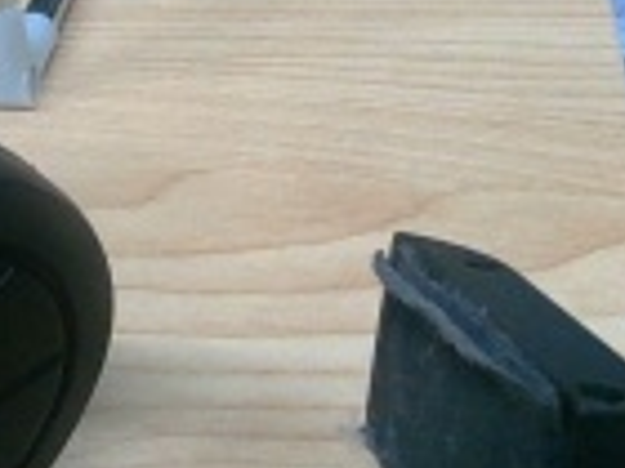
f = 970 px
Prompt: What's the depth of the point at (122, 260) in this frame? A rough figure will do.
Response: Around 8 inches.

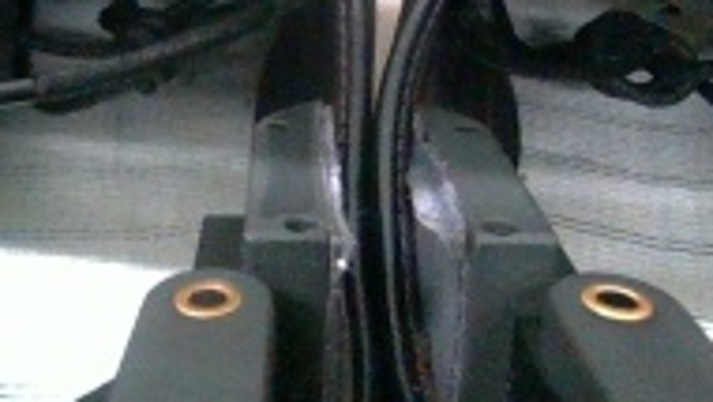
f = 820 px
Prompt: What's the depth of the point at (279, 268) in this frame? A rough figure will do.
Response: Around 3 inches.

